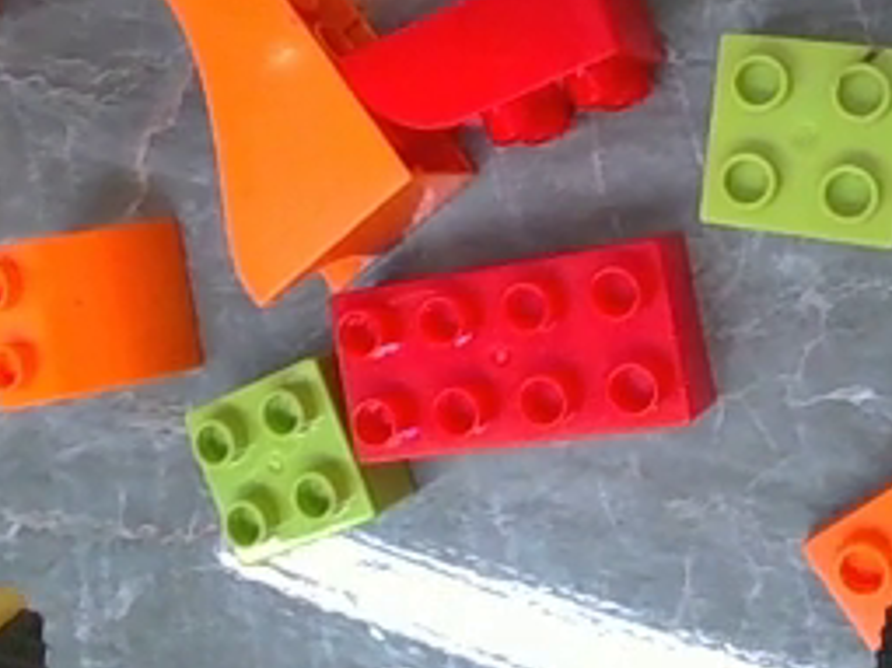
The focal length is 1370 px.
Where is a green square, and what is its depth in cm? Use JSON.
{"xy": [288, 456], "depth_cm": 25.4}
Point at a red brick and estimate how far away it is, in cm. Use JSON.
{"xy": [522, 351], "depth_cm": 23.8}
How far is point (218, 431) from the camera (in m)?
0.260
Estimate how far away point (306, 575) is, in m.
0.274
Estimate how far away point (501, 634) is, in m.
0.258
